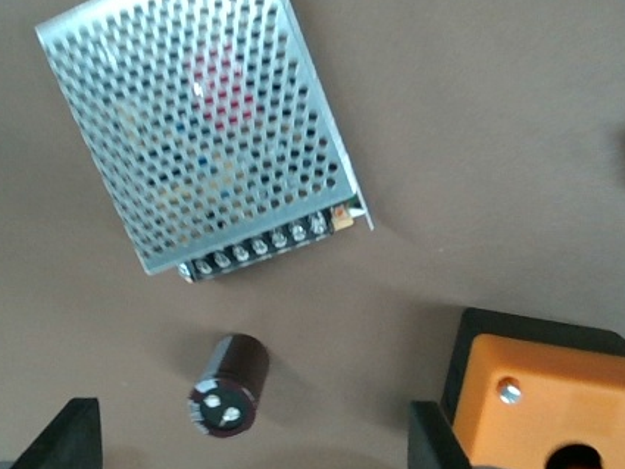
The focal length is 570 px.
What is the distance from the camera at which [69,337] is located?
291mm

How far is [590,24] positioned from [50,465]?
0.829ft

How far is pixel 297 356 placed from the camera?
28.6 cm

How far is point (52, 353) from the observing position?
294 millimetres

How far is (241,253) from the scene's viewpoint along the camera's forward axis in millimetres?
257

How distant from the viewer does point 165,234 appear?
0.757 feet

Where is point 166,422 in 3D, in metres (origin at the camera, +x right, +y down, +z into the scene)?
(-0.077, 0.100, 0.300)

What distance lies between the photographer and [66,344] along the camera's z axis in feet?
0.960

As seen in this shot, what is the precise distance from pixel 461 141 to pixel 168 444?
8.48 inches

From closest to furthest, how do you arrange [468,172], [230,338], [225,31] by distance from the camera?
[225,31], [468,172], [230,338]

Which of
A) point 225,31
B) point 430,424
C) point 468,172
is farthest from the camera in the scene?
point 468,172

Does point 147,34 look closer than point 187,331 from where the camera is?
Yes

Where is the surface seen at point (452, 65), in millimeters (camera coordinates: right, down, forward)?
(60, -73, 248)

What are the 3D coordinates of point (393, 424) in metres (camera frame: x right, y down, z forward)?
(0.041, 0.096, 0.292)

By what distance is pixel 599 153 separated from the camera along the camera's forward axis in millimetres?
255

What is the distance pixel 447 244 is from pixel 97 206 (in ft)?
0.553

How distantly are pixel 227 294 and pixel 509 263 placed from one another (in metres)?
0.135

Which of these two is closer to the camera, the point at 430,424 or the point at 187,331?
the point at 430,424

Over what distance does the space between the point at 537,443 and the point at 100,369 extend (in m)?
0.210

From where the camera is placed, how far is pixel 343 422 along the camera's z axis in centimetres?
29.4

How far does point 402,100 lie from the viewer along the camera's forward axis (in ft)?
0.828

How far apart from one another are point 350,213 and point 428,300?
57 millimetres
